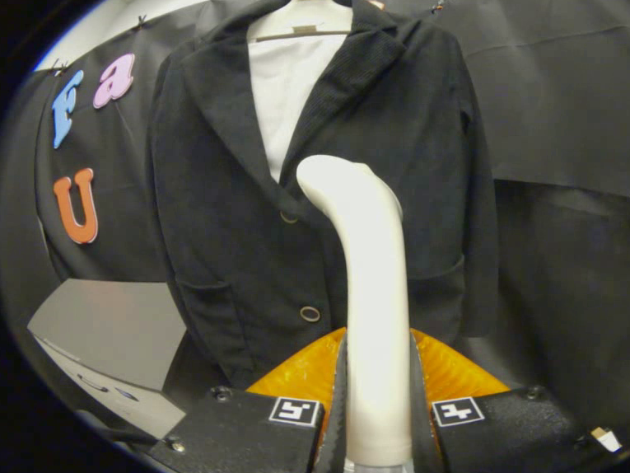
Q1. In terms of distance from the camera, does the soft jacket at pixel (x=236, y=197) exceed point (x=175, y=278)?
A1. No.

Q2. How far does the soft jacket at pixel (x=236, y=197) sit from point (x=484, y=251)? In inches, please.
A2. My estimate is 11.8 in.

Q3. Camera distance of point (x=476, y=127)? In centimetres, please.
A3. The depth is 24.9 cm.

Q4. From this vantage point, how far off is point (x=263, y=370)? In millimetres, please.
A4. Estimated at 302 mm.

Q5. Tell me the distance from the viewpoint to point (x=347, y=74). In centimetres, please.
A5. Approximately 21.2 cm.

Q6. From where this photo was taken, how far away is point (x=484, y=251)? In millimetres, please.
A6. 285 mm, roughly.

